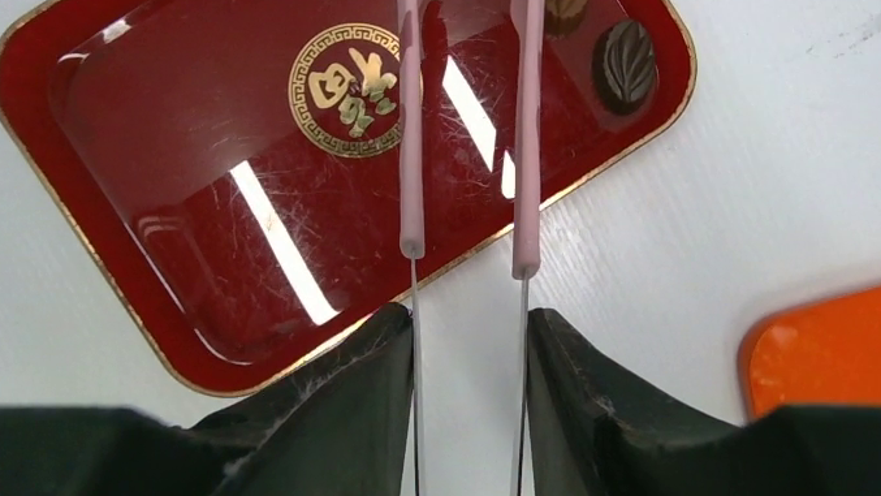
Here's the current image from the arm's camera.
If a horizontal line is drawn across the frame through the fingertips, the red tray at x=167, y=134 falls above it.
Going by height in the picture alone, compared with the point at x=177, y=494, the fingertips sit higher.
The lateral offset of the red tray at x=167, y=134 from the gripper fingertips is 12.6 centimetres to the left.
